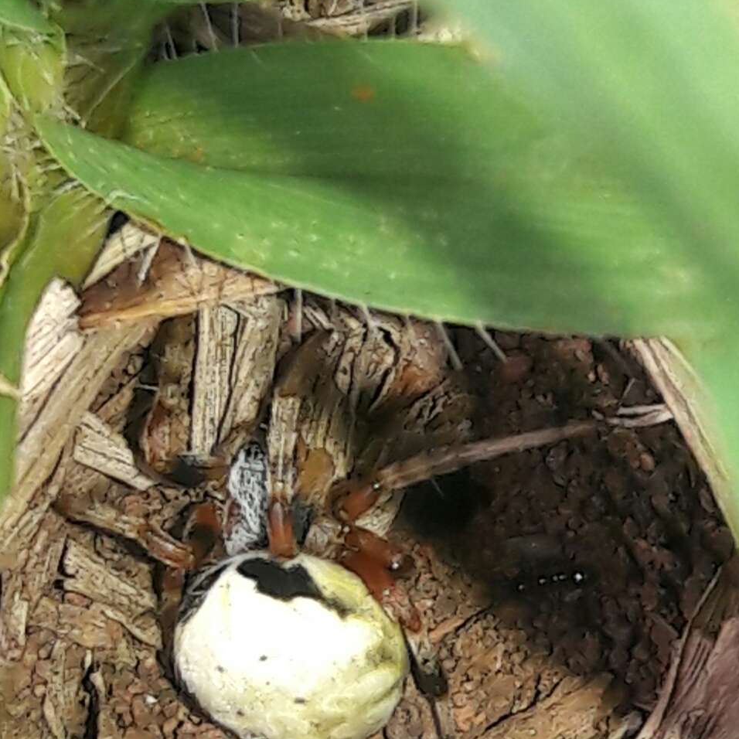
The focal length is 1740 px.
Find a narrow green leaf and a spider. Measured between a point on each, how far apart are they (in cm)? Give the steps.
Narrow green leaf: pixel (381, 184), depth ≈ 7.2 cm
Spider: pixel (295, 580), depth ≈ 10.2 cm
Difference in the image plane ≈ 1.6 cm
Depth difference = 10.2 - 7.2 = 3.0 cm
Total distance = √(difference in the image plane² + depth difference²) = √(1.6² + 3.0²) = 3.4 cm
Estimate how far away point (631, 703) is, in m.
0.10
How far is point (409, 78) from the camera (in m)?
0.07
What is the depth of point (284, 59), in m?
0.07
